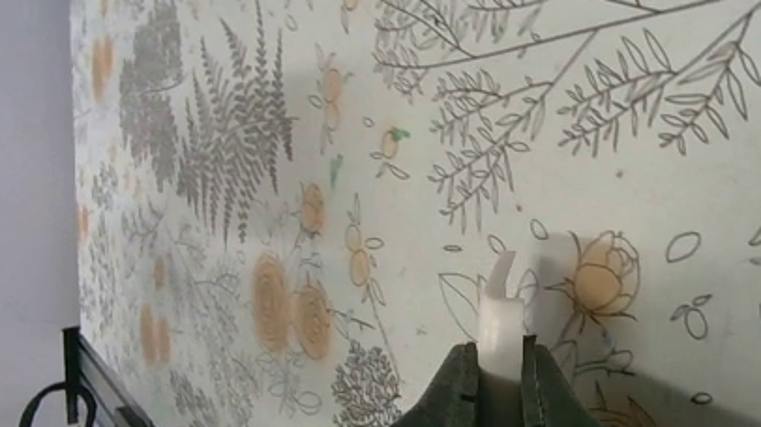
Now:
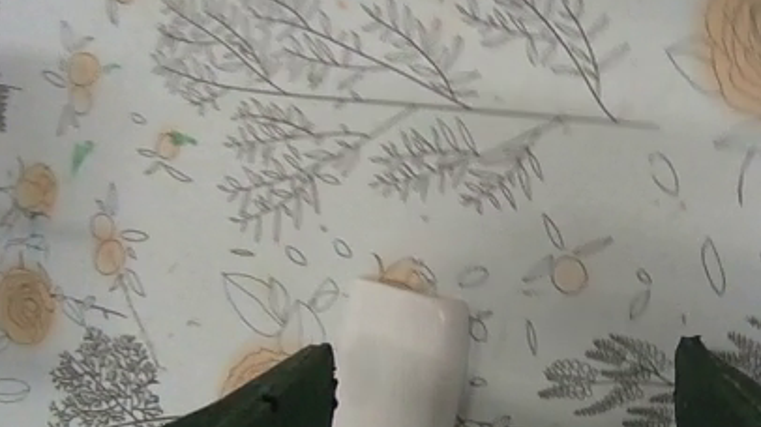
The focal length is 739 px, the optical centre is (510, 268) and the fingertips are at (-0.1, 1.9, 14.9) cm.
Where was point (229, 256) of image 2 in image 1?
[442, 254]
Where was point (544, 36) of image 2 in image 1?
out of view
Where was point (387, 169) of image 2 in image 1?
[574, 120]
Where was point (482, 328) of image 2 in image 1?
[700, 320]
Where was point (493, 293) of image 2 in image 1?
[711, 267]
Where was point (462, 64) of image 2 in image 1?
out of view
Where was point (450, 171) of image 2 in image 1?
[643, 104]
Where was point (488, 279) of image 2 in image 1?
[702, 248]
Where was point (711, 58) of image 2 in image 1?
out of view
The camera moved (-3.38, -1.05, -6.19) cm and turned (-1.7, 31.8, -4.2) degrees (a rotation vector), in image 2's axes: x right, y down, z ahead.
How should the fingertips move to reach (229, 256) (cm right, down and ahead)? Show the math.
Same point in image 1: (442, 254)
Lens distortion: small
With the camera's turn undone = (442, 254) rotated by (1.7, -31.8, 4.2) degrees = (-45, 201)
Parallax in x = -45 - 229 = -274 px
Pixels from centre = -45 - 510 = -555 px
Depth = (focal length * move right - pixels from centre * move ahead) / parallax = (739 * (-3.38) - (-555) * (-6.19)) / (-274) = (-2497.82 - 3435.45) / (-274) = -5933.27 / (-274) = 21.7 cm
Right of the camera = (x - centre x) * depth / focal length = (229 - 510) * 21.7 / 739 = -8.3 cm
Down from the camera = (y - centre y) * depth / focal length = (256 - 268) * 21.7 / 739 = -0.4 cm
From the fingertips = (right, down, depth) - fingertips = (-8.3, -0.4, 21.7) - (-0.1, 1.9, 14.9) = (-8.2, -2.3, 6.8) cm
Would closing now pinch that exact spot? no
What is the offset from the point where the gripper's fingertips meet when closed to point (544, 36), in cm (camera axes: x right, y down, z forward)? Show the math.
Same point in image 1: out of view, so can't triangulate
Depth ~ 18.3 cm
Right of the camera = (x - centre x) * depth / focal length = (544 - 510) * 18.3 / 739 = 0.8 cm
Down from the camera = (y - centre y) * depth / focal length = (36 - 268) * 18.3 / 739 = -5.7 cm
From the fingertips = (right, down, depth) - fingertips = (0.8, -5.7, 18.3) - (-0.1, 1.9, 14.9) = (0.9, -7.6, 3.4) cm
Would closing now pinch that exact spot? no
